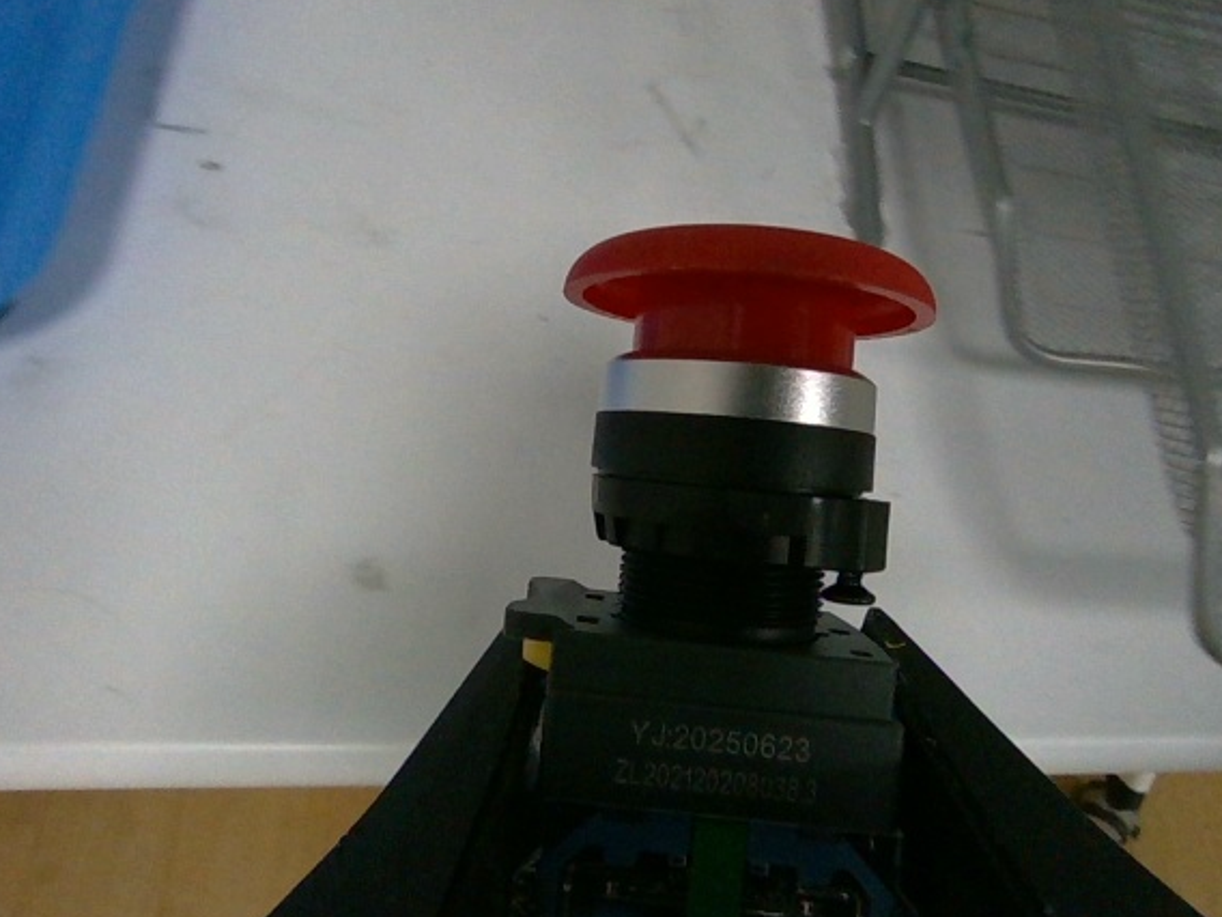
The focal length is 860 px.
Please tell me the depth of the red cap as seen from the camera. 3.1 in
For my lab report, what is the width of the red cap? 0.5 in
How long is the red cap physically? 1.4 in
